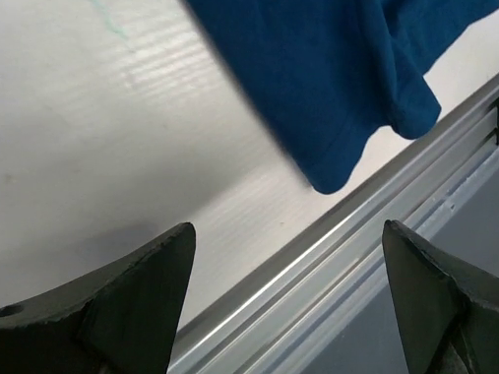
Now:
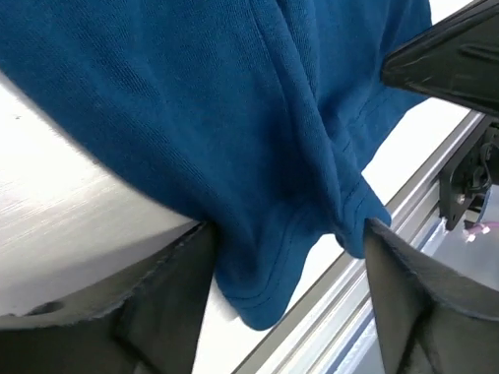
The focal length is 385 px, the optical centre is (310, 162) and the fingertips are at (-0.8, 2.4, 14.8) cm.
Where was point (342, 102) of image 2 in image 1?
[402, 7]
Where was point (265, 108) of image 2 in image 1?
[335, 2]
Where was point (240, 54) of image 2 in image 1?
out of view
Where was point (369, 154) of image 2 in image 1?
[426, 62]
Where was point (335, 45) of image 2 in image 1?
out of view
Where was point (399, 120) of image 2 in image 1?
[455, 38]
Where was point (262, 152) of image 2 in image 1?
[331, 40]
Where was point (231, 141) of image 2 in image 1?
[308, 28]
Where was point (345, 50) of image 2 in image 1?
out of view
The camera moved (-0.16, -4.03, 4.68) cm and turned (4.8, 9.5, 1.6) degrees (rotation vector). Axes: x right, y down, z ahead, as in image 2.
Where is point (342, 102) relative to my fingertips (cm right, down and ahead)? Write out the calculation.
In image 1: (402, 7)
Lens distortion: small
Without the rotation = (402, 7) rotated by (-4.8, -9.5, -1.6) degrees = (331, 45)
Shift in y = 45 - 102 = -57 px
Pixels from centre = 45 - 162 = -117 px
Depth = (focal length * move down - pixels from centre * move ahead) / shift = (385 * (-4.03) - (-117) * 4.68) / (-57) = (-1551.55 - (-547.56)) / (-57) = -1003.99 / (-57) = 17.6 cm
Right of the camera = (x - centre x) * depth / focal length = (342 - 310) * 17.6 / 385 = 1.5 cm
Down from the camera = (y - centre y) * depth / focal length = (102 - 162) * 17.6 / 385 = -2.7 cm
Offset = (right, down, depth) - fingertips = (1.5, -2.7, 17.6) - (-0.8, 2.4, 14.8) = (2.3, -5.1, 2.8) cm
Between the fingers? no
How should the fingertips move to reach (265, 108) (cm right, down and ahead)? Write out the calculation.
In image 1: (335, 2)
Lens distortion: small
Without the rotation = (335, 2) rotated by (-4.8, -9.5, -1.6) degrees = (267, 38)
Shift in y = 38 - 108 = -70 px
Pixels from centre = 38 - 162 = -124 px
Depth = (focal length * move down - pixels from centre * move ahead) / shift = (385 * (-4.03) - (-124) * 4.68) / (-70) = (-1551.55 - (-580.32)) / (-70) = -971.23 / (-70) = 13.9 cm
Right of the camera = (x - centre x) * depth / focal length = (265 - 310) * 13.9 / 385 = -1.6 cm
Down from the camera = (y - centre y) * depth / focal length = (108 - 162) * 13.9 / 385 = -1.9 cm
Offset = (right, down, depth) - fingertips = (-1.6, -1.9, 13.9) - (-0.8, 2.4, 14.8) = (-0.8, -4.3, -0.9) cm
Between the fingers? no
